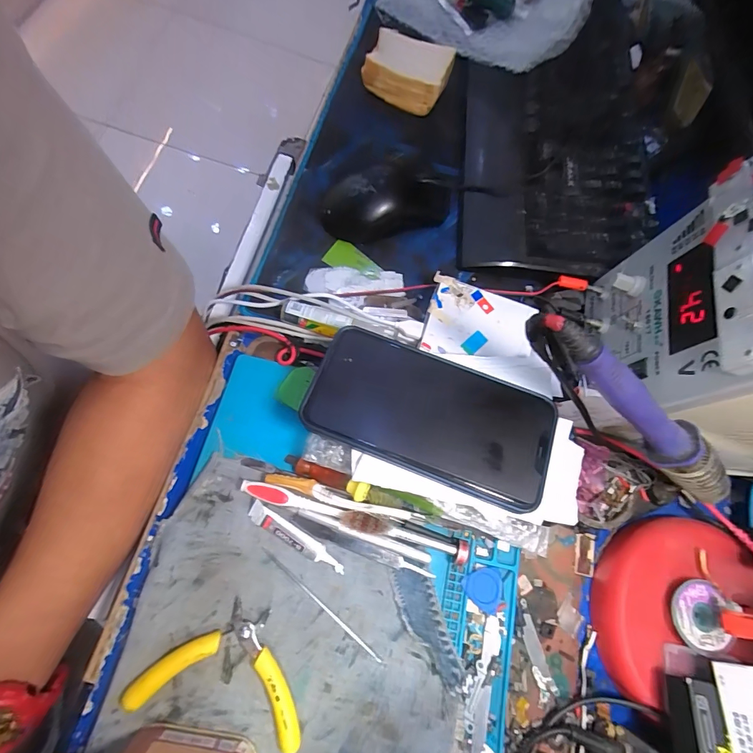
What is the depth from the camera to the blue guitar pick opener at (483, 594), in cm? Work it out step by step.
Edge pixels: (486, 566), (486, 614)
Actual size across the line of sight ~ 3.5 cm
Size in pixels = 614 - 566 = 48 px
Focal length ~ 400 px
Distance from the camera = focal length * actual size / size in pixels = 400 * 3.5 / 48 = 29.2 cm
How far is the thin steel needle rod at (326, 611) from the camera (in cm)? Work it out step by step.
Edge pixels: (264, 550), (381, 663)
Actual size across the line of sight ~ 11.1 cm
Size in pixels = sqrt((381 - 264)**2 + (663 - 550)**2) = 163 px
Distance from the camera = focal length * actual size / size in pixels = 400 * 11.1 / 163 = 27.2 cm
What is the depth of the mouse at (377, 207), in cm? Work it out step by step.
Edge pixels: (319, 221), (448, 187)
Actual size across the line of sight ~ 12.5 cm
Size in pixels = sqrt((448 - 319)**2 + (221 - 187)**2) = 133 px
Distance from the camera = focal length * actual size / size in pixels = 400 * 12.5 / 133 = 37.6 cm
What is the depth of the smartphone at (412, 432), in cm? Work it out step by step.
Edge pixels: (318, 370), (549, 463)
Actual size across the line of sight ~ 16.3 cm
Size in pixels = sqrt((549 - 318)**2 + (463 - 370)**2) = 249 px
Distance from the camera = focal length * actual size / size in pixels = 400 * 16.3 / 249 = 26.2 cm
